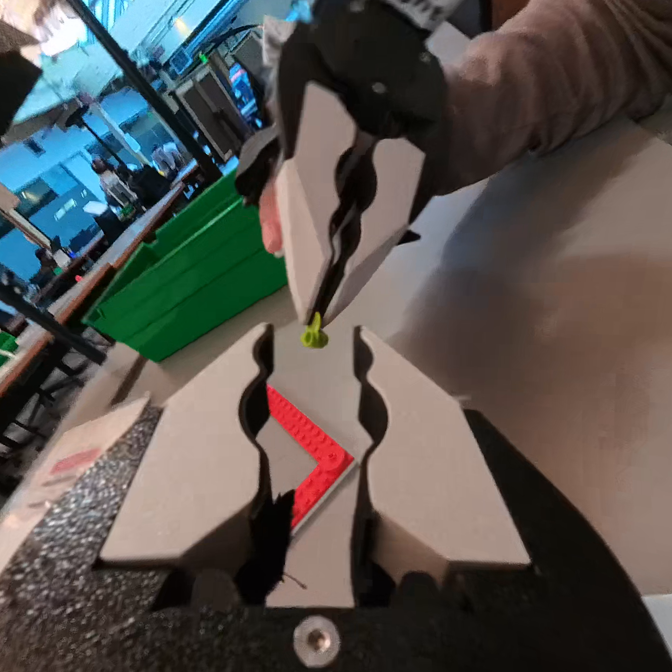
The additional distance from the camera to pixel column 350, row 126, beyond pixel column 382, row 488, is eleven centimetres.
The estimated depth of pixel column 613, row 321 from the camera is twenty centimetres.
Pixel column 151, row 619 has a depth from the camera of five centimetres.
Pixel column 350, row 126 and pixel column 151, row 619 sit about nineteen centimetres from each other.
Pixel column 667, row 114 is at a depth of eighty-one centimetres.
